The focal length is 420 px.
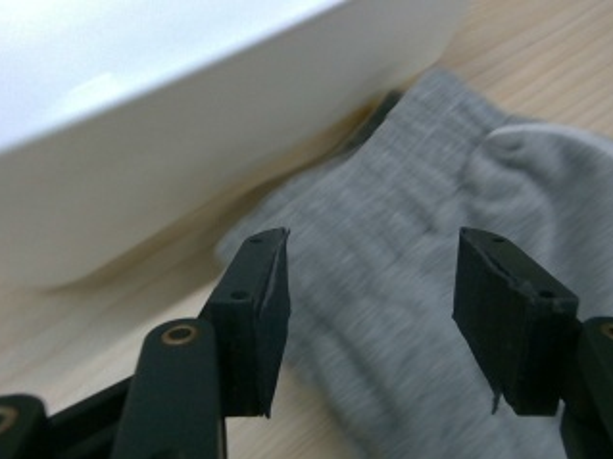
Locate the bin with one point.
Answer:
[123, 144]

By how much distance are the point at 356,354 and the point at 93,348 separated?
10.6 centimetres

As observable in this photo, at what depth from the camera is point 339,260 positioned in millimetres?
182

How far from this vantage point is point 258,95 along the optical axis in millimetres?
151

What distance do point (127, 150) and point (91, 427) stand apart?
3.54 inches

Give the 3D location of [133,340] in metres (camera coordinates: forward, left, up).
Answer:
(0.176, 0.070, -0.046)

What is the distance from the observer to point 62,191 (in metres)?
0.13

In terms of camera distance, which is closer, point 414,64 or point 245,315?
point 245,315

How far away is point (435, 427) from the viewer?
158 mm

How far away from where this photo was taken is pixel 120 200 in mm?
153

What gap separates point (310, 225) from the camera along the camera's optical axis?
0.19 metres

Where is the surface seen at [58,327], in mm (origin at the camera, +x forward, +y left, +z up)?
(176, 100, -40)

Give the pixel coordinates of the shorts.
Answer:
(558, 193)

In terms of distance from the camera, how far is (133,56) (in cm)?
23.8

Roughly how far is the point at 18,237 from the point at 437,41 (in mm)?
202

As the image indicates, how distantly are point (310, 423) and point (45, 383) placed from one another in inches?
4.08

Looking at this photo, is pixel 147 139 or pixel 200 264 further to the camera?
pixel 200 264

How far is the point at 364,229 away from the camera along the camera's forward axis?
18.6 cm

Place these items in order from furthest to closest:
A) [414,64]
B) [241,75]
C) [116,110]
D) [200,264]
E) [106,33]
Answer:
1. [106,33]
2. [414,64]
3. [200,264]
4. [241,75]
5. [116,110]
